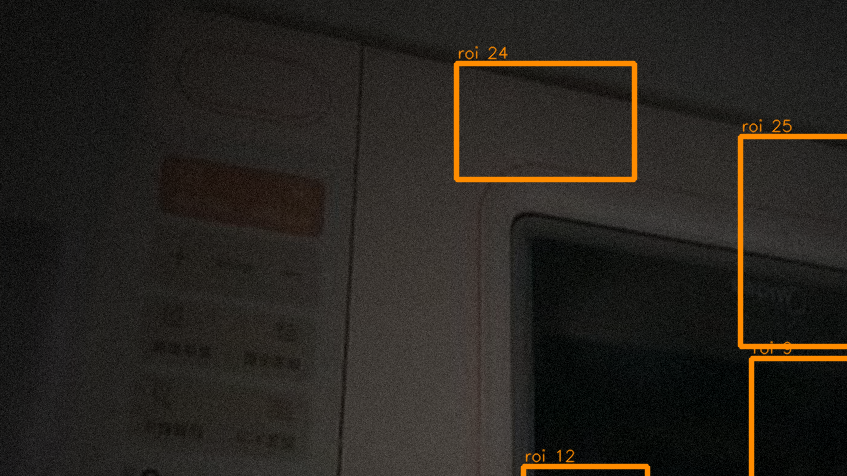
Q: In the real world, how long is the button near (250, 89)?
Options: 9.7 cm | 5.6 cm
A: 5.6 cm
